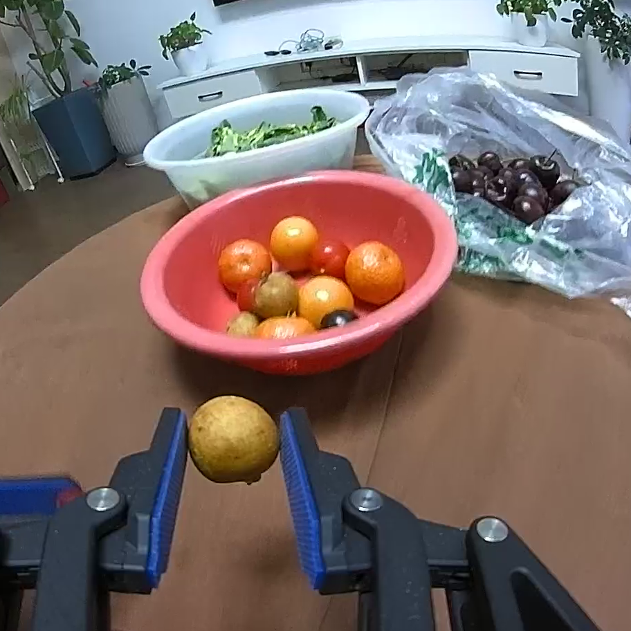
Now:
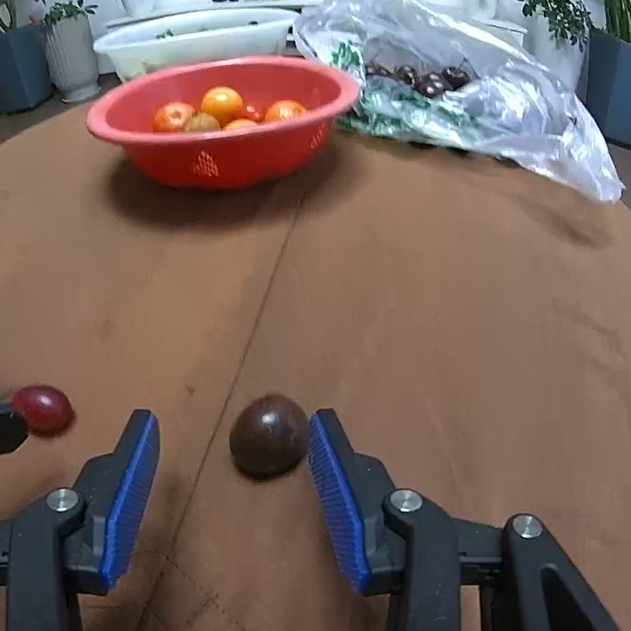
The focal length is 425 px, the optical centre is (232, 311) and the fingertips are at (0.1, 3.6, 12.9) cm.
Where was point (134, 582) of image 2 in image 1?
out of view
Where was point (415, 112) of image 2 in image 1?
[516, 251]
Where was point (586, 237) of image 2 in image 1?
out of view
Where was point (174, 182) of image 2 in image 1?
[248, 366]
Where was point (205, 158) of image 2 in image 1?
[289, 362]
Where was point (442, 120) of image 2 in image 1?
[546, 258]
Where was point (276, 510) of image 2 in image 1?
out of view
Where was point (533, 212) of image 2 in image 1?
out of view
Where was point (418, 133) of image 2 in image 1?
[519, 275]
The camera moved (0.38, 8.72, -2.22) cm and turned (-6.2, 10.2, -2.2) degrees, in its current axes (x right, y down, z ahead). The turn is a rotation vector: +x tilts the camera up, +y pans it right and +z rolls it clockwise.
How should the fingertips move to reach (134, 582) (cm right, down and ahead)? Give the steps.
Same point in image 1: out of view, so can't triangulate
Depth by eye ≈ 11.7 cm
Right of the camera ≈ -3.2 cm
Down from the camera ≈ 8.9 cm
From the fingertips = (right, down, depth) − fingertips = (-3.2, 8.9, 11.7) − (0.1, 3.6, 12.9) = (-3.3, 5.3, -1.2) cm
Would the fingertips close on that exact spot? no
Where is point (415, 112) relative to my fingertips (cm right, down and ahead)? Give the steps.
Same point in image 1: (516, 251)
Lens distortion: too large to triangulate
Depth by eye ≈ 26.2 cm
Right of the camera ≈ 13.2 cm
Down from the camera ≈ -14.4 cm
From the fingertips = (right, down, depth) − fingertips = (13.2, -14.4, 26.2) − (0.1, 3.6, 12.9) = (13.1, -18.0, 13.3) cm
Would the fingertips close on that exact spot? no
